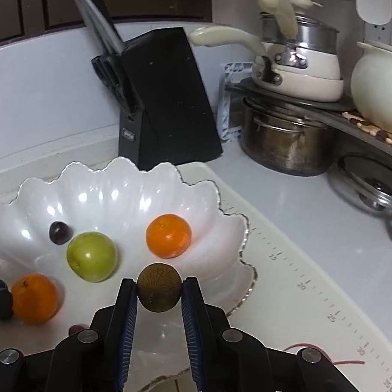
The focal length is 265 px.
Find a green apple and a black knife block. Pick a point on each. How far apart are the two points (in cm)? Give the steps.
Green apple: pixel (91, 256), depth ~ 23.1 cm
Black knife block: pixel (167, 93), depth ~ 34.4 cm
Difference in the image plane ~ 22.2 cm
Depth difference = 34.4 - 23.1 = 11.3 cm
Total distance = sqrt(difference in the image plane**2 + depth difference**2) = sqrt(22.2**2 + 11.3**2) = 24.9 cm
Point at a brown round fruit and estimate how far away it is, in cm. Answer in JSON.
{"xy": [159, 286], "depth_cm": 11.3}
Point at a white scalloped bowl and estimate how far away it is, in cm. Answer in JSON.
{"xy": [197, 200], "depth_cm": 27.5}
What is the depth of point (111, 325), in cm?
8.3
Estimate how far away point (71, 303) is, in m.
0.24
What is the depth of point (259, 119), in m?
0.40
